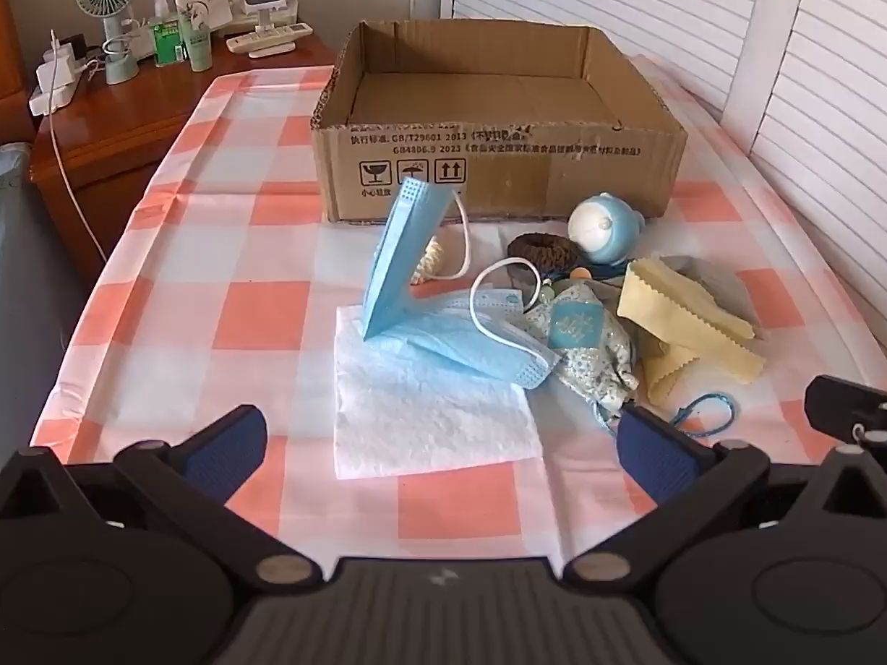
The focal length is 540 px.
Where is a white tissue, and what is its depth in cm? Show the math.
Location: (410, 412)
Edges: (336, 393), (501, 381)
Size in pixels = √((501 − 336)² + (393 − 381)²) = 165 px
True size ≈ 8.4 cm
Distance = focal length × true size / size in pixels = 540 × 8.4 / 165 = 27.5 cm
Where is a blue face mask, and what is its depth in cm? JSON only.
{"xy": [491, 347], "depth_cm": 26.0}
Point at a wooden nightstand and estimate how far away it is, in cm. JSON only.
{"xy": [113, 135], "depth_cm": 57.2}
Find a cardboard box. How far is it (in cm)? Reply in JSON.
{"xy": [483, 135], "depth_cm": 32.2}
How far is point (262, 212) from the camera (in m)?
0.38
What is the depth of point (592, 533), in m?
0.22
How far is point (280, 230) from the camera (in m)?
0.36
